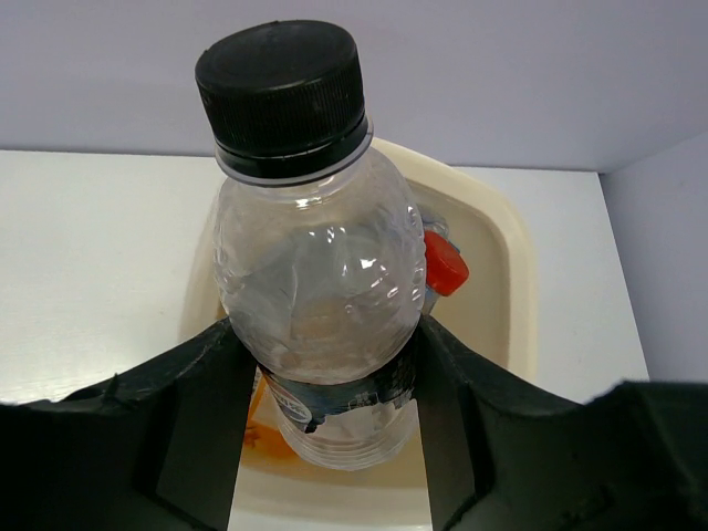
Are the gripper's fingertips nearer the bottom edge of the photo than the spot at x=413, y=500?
No.

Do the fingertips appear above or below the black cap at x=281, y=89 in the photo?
Below.

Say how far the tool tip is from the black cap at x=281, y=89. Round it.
9 centimetres.

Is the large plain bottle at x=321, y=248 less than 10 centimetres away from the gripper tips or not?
Yes.

